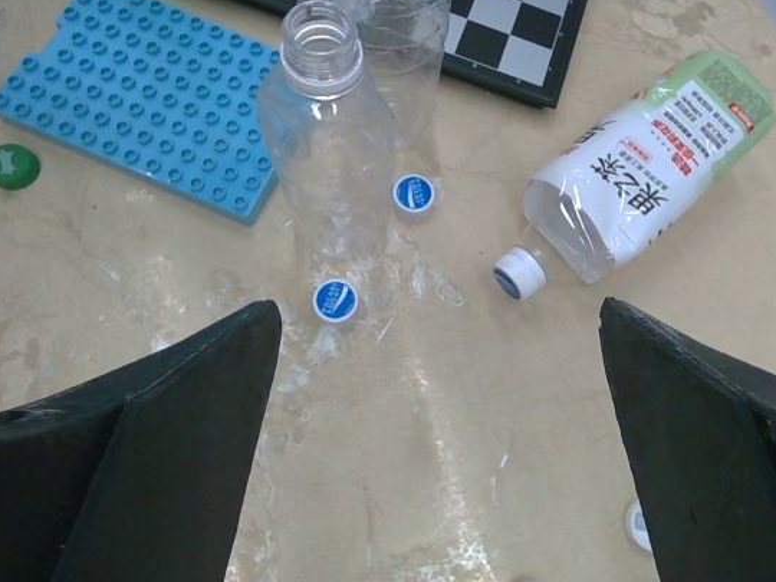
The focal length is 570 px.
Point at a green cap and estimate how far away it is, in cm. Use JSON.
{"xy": [12, 164], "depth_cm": 36.5}
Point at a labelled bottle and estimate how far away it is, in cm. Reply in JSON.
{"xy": [648, 165], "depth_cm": 35.7}
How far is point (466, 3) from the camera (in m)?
0.444
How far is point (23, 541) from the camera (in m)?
0.062
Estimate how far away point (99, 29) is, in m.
0.398
